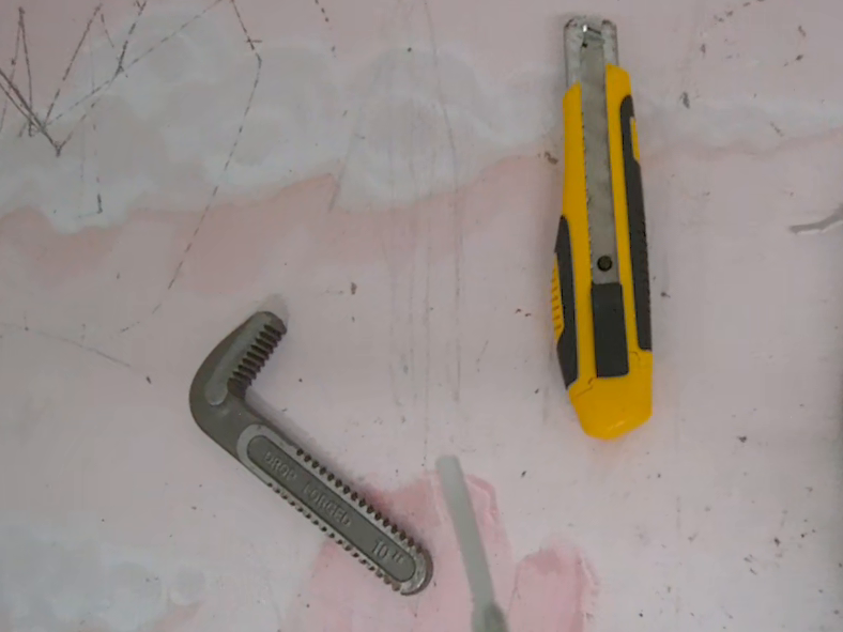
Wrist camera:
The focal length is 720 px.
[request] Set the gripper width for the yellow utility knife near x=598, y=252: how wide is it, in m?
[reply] Approximately 0.031m
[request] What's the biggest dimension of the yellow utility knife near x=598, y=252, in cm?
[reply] Approximately 15.8cm
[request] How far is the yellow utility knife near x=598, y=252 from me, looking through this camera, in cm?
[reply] Approximately 26.4cm
